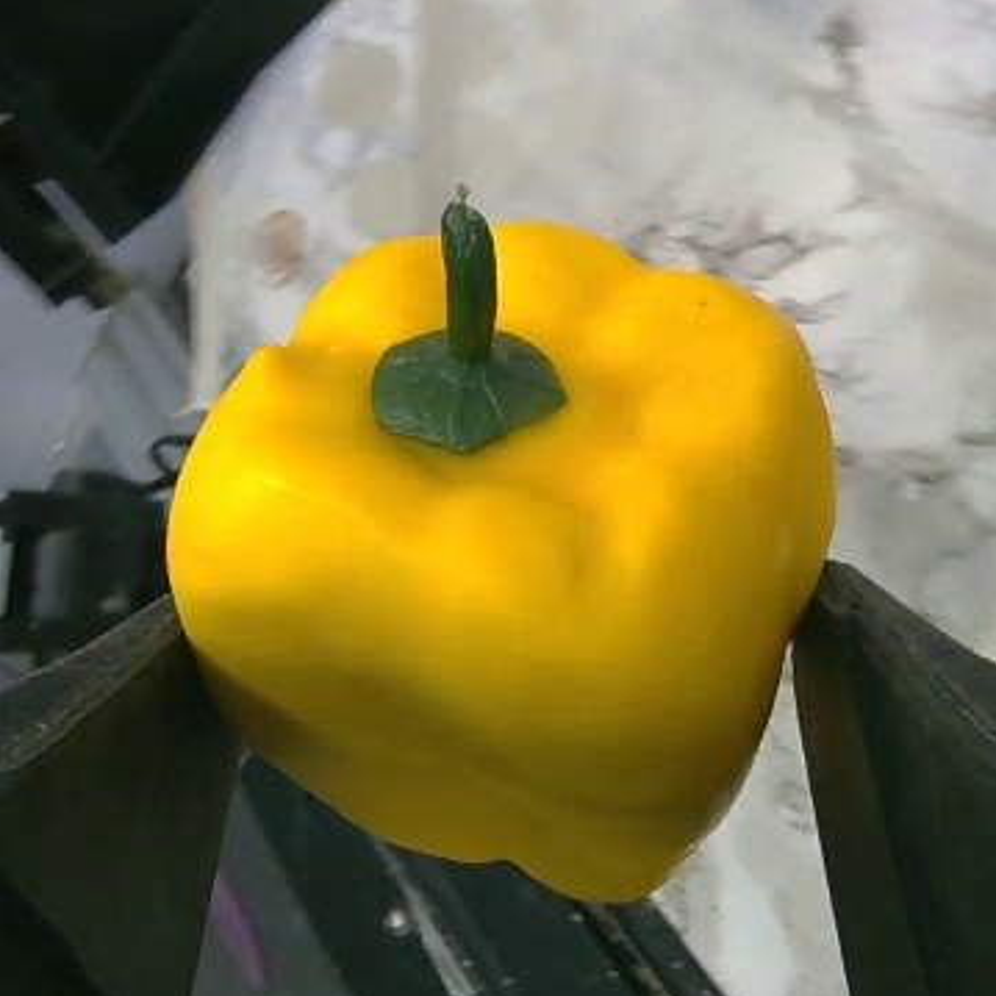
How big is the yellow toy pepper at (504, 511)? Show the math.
Real size ≈ 7.5 cm
Endpoints: (388, 842), (600, 240)
Apparent size = sqrt((600 - 388)^2 + (842 - 240)^2) = 638 px
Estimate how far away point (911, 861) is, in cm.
9.7
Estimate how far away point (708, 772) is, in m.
0.11
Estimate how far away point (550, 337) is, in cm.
11.8
